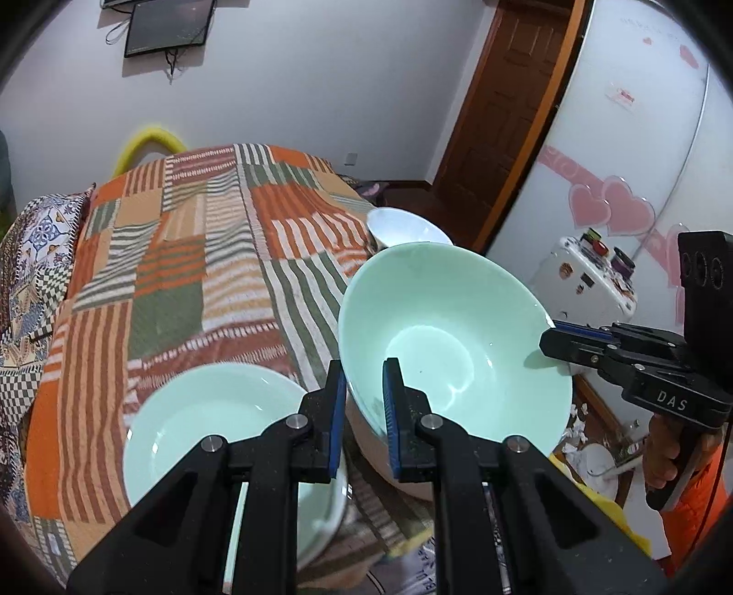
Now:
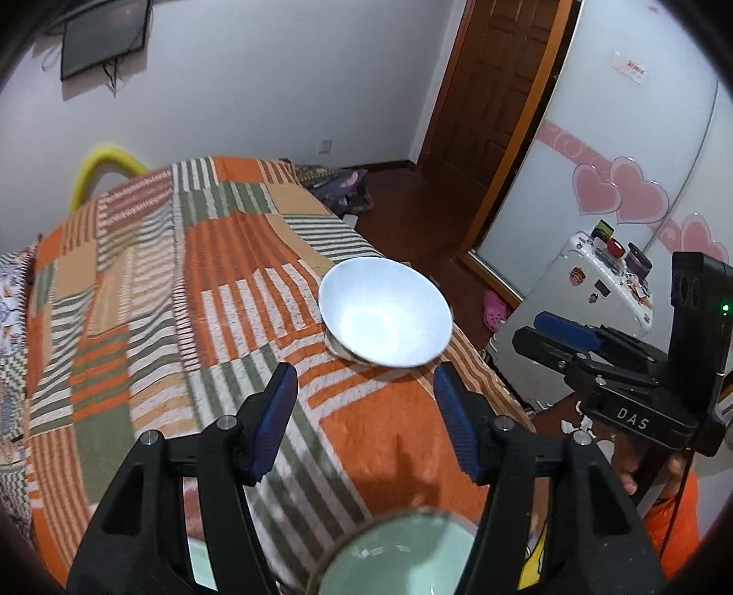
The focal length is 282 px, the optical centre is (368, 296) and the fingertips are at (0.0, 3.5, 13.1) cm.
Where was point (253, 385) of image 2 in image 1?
[313, 273]
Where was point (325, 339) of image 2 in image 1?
[367, 250]
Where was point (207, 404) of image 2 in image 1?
[277, 278]
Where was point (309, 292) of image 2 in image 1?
[354, 228]
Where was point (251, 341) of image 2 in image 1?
[311, 249]
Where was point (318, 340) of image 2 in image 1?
[361, 253]
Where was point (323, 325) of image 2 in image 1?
[365, 244]
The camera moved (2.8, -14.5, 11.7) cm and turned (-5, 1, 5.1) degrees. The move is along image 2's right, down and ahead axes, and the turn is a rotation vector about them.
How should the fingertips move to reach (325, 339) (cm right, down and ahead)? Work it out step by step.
Same point in image 1: (367, 250)
Lens distortion: small
With the camera's turn undone = (367, 250) rotated by (5, -1, -5.1) degrees = (357, 225)
Disparity in y = 225 - 339 = -114 px
Pixels from centre = 225 - 296 = -71 px
Depth = (focal length * move down - pixels from centre * move ahead) / disparity = (282 * (-14.5) - (-71) * 11.7) / (-114) = (-4089 - (-830.7)) / (-114) = -3258.3 / (-114) = 28.6 cm
Right of the camera = (x - centre x) * depth / focal length = (325 - 368) * 28.6 / 282 = -4.4 cm
Down from the camera = (y - centre y) * depth / focal length = (339 - 296) * 28.6 / 282 = 4.4 cm
From the fingertips = (right, down, depth) - fingertips = (-4.4, 4.4, 28.6) - (0.0, 3.5, 13.1) = (-4.4, 0.9, 15.5) cm
Would the fingertips close on that exact spot? no
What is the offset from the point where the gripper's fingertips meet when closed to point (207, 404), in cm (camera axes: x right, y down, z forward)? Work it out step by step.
Same point in image 1: (277, 278)
Lens distortion: too large to triangulate
Depth ≈ 22.3 cm
Right of the camera ≈ -15.3 cm
Down from the camera ≈ 10.3 cm
From the fingertips = (right, down, depth) - fingertips = (-15.3, 10.3, 22.3) - (0.0, 3.5, 13.1) = (-15.3, 6.8, 9.2) cm
Would the fingertips close on that exact spot? no
